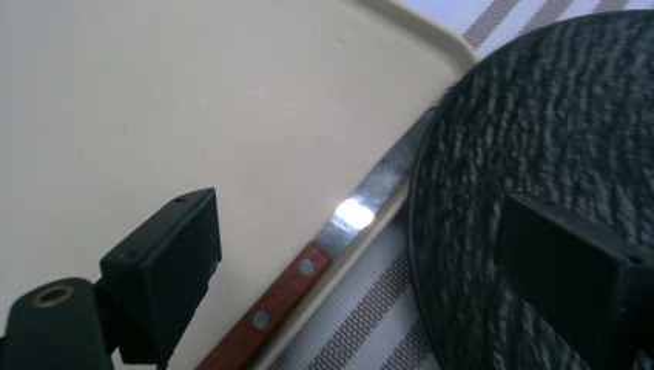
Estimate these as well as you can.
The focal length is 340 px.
Question: Tell which is farther away: point <606, 59> or point <418, 228>.
Answer: point <606, 59>

Question: Tell which is farther away: point <104, 23> or point <281, 315>.
Answer: point <104, 23>

Question: Tell which is farther away: the plate at <542, 139> or point <117, 34>.
Answer: point <117, 34>

Question: Tell which is farther away: point <498, 211> or point <114, 190>.
Answer: point <114, 190>

Question: how far away is point <498, 211> from the plate at <542, 139>
Answer: 1.6 inches

